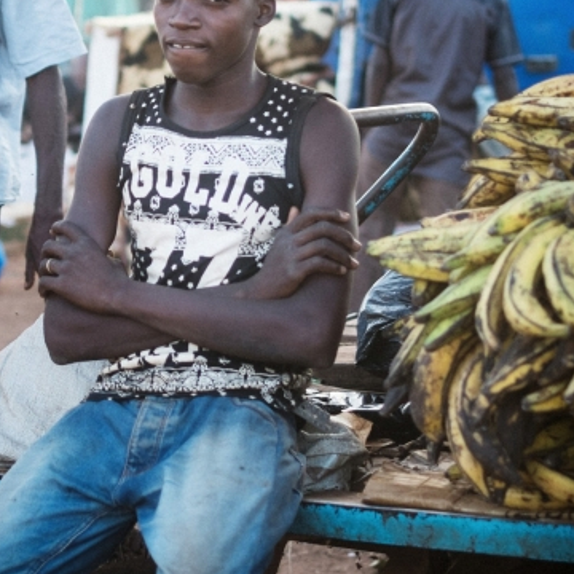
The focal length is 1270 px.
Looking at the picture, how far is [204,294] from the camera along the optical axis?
241 cm

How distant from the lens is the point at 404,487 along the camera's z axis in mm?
2440

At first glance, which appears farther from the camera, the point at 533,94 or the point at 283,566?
the point at 283,566

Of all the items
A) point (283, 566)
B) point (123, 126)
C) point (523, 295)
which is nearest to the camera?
point (523, 295)

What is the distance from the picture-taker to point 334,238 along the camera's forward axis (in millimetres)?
2401

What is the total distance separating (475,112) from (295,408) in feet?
15.3

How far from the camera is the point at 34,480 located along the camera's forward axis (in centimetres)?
236

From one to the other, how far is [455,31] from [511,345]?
4.55 meters

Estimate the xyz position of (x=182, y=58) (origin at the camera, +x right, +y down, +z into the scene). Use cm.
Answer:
(-21, -46, 255)

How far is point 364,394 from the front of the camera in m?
3.16

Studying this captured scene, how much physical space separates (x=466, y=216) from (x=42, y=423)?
101 centimetres

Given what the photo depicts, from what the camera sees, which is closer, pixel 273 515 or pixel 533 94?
pixel 273 515

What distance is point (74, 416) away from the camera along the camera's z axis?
2.51m

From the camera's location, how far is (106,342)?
2.46 m

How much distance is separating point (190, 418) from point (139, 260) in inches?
14.9

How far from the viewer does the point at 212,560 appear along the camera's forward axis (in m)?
2.19

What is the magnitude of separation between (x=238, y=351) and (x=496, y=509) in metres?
0.55

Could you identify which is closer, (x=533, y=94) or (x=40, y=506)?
(x=40, y=506)

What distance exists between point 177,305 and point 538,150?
2.79ft

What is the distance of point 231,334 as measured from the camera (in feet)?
7.79

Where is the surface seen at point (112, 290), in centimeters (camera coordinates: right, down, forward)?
(-33, 1, 242)

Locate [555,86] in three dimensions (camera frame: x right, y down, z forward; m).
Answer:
(0.59, -0.44, 2.82)

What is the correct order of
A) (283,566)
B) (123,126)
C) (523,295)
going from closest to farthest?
1. (523,295)
2. (123,126)
3. (283,566)
